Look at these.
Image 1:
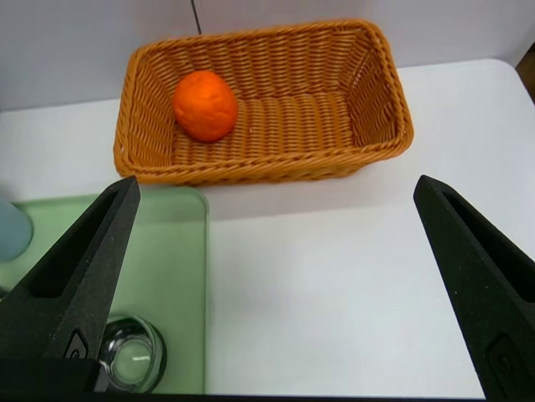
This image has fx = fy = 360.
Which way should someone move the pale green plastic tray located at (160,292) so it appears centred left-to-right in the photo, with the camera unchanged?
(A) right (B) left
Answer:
A
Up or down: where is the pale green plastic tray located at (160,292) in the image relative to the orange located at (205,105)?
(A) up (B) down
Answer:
B
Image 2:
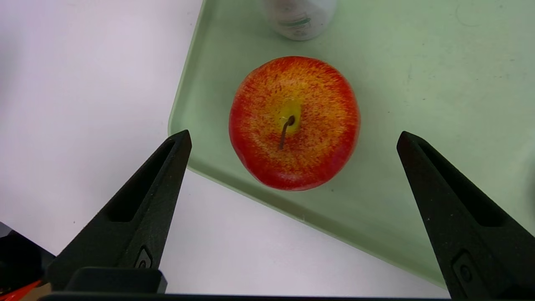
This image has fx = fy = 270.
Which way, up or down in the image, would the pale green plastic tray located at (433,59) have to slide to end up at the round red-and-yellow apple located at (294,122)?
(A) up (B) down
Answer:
B
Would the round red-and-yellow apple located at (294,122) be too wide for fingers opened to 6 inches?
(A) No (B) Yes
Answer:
A
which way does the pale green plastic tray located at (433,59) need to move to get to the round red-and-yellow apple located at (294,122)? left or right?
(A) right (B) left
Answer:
B
